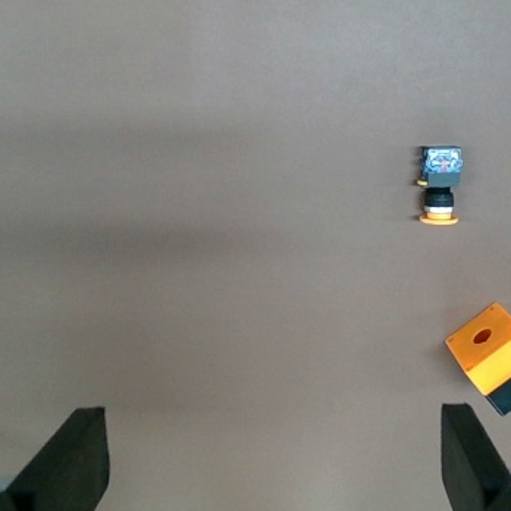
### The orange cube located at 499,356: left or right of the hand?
right

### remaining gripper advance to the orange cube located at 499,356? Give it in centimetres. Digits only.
37.8

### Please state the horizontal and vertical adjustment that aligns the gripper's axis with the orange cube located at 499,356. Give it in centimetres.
right 19.9, down 12.9

